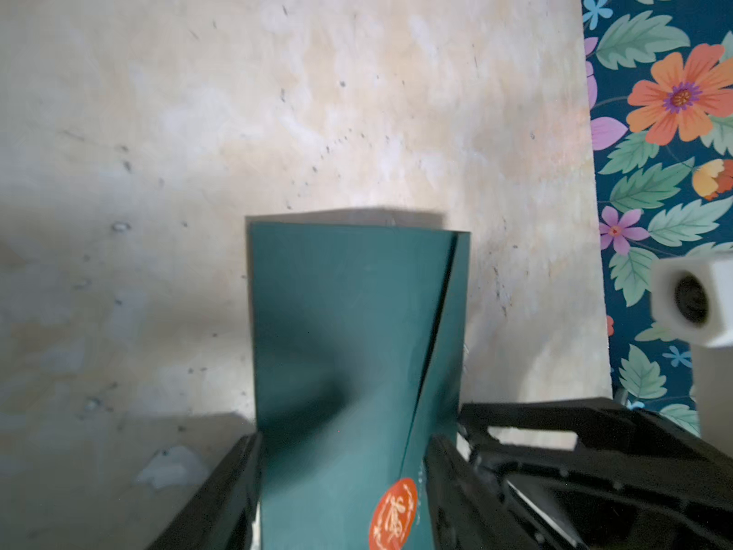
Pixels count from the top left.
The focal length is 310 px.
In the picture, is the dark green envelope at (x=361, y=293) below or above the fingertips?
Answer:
above
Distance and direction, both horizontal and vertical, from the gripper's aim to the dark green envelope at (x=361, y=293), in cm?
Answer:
0.4cm to the right, 3.3cm up
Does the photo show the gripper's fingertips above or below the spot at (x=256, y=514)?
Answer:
above
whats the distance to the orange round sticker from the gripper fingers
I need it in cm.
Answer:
4.8cm
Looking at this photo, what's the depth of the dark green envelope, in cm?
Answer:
11.0cm
